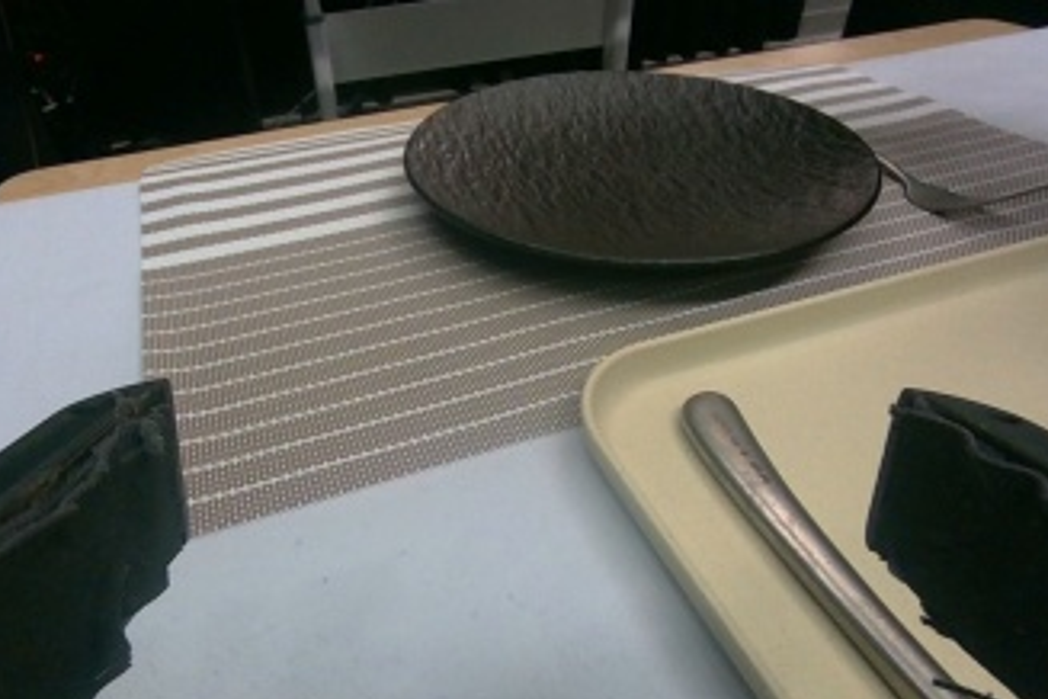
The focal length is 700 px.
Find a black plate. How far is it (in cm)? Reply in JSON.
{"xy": [594, 168], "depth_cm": 33.6}
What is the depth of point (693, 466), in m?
0.197
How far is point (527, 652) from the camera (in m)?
0.161
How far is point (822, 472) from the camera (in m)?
0.195
